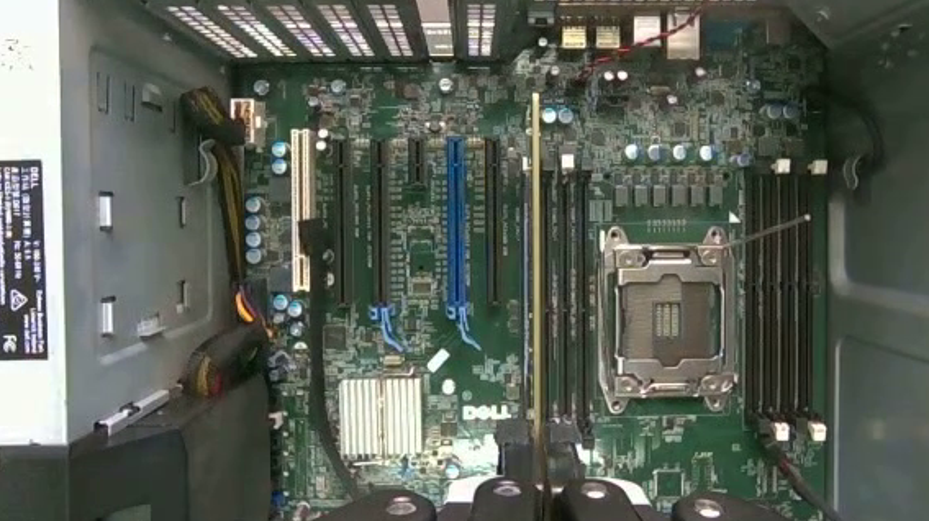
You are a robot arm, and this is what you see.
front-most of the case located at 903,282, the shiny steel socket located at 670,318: case
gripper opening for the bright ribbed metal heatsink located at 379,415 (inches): 1.7
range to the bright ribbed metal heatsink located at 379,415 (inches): 13.7
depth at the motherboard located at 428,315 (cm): 35.6
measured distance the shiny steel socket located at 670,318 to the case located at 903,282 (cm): 11.3
